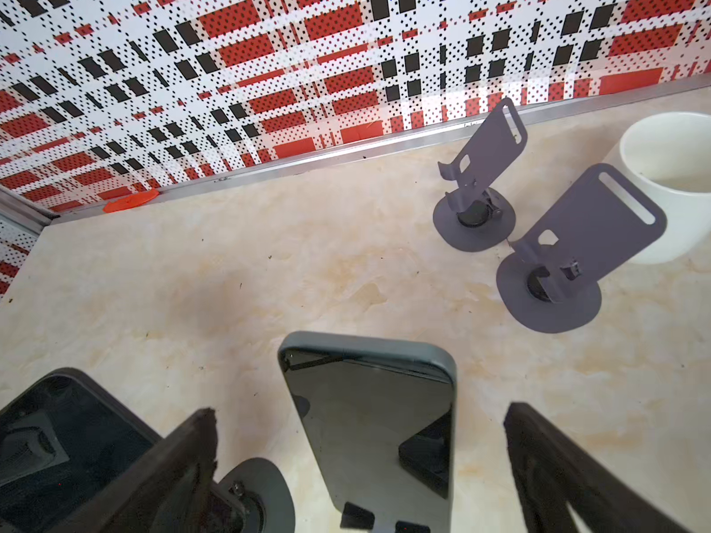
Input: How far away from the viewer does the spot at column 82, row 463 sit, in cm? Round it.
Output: Somewhere near 17 centimetres.
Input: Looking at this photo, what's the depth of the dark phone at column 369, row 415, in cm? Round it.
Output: Somewhere near 13 centimetres.
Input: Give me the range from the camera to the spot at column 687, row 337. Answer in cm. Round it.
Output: Roughly 23 centimetres from the viewpoint.
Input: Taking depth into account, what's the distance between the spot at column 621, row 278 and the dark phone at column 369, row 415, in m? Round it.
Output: Roughly 0.28 metres.
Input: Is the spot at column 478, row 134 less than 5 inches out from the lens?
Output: Nope
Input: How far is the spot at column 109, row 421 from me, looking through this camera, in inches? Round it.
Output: Around 7 inches.
